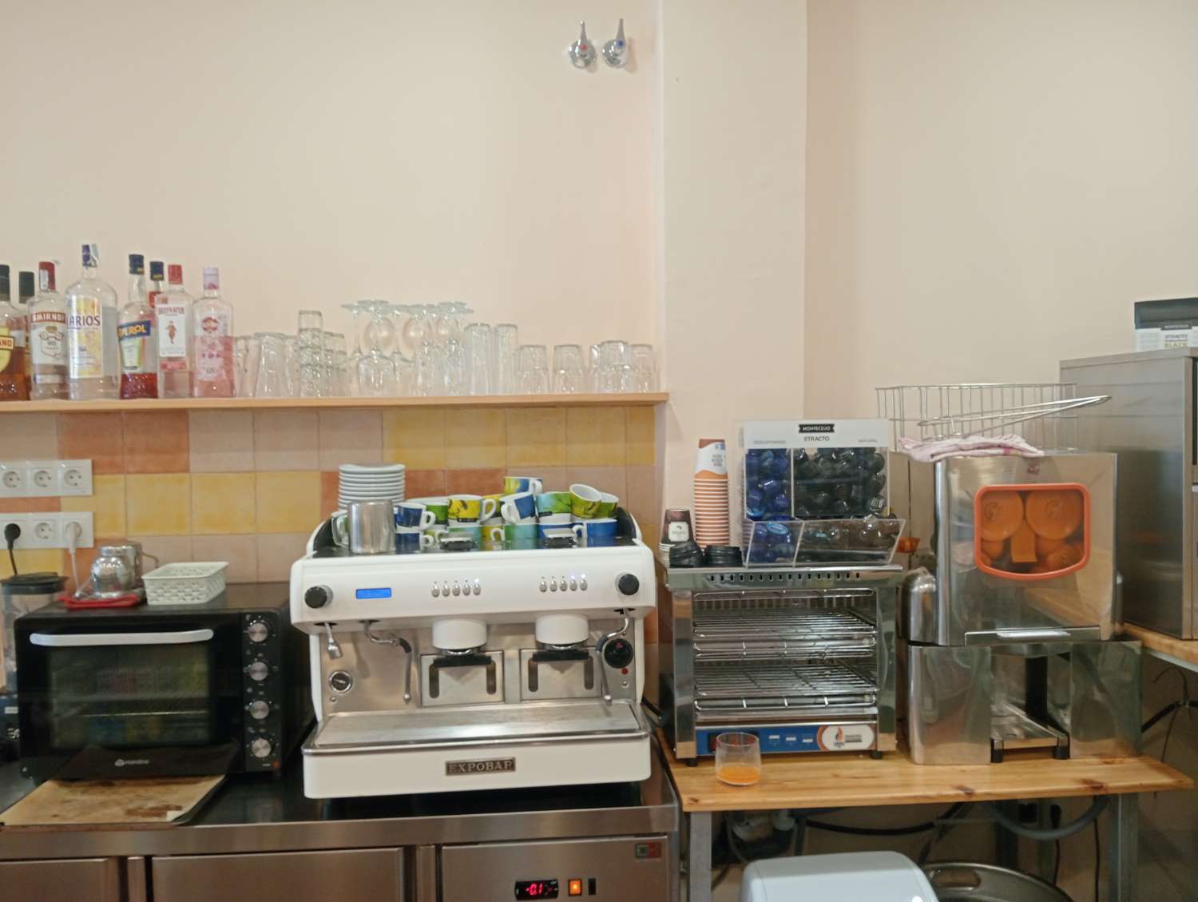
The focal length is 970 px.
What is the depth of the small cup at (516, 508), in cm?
202.1
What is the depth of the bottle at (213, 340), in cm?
221.6
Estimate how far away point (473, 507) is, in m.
1.926
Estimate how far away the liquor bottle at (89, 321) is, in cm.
213.5
